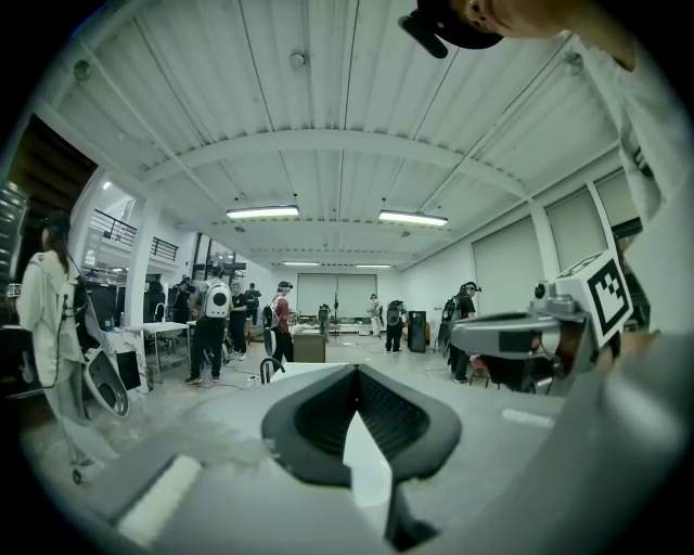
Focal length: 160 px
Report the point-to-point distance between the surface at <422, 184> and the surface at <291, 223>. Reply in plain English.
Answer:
About 242 centimeters, straight-line.
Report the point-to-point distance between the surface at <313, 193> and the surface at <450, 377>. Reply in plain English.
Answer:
About 354 centimeters, straight-line.
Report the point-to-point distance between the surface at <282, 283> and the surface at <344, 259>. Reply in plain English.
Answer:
About 240 centimeters, straight-line.
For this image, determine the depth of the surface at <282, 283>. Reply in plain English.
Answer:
Depth: 258 centimeters.
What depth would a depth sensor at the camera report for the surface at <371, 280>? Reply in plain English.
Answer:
Estimated at 484 centimeters.
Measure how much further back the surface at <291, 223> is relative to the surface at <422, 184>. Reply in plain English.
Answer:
About 104 centimeters.
